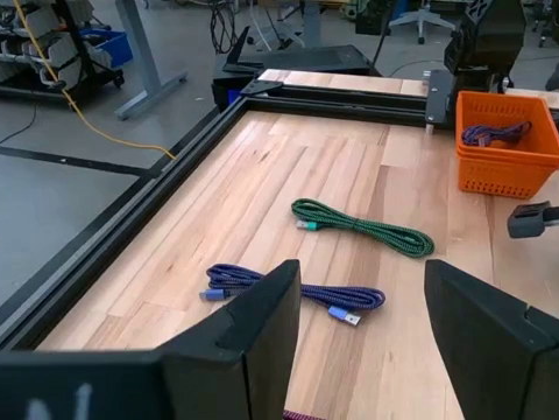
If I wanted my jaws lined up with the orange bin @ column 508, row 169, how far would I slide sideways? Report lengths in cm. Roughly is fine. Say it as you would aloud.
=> nineteen centimetres right
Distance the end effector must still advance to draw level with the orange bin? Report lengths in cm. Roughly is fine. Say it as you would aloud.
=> thirty-three centimetres
